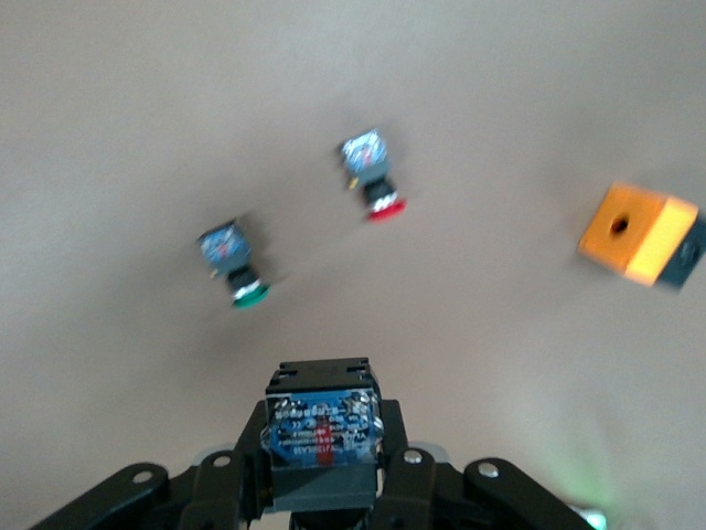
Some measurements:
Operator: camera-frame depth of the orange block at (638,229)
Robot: 38.8 centimeters
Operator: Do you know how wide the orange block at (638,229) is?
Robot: 8.2 centimeters
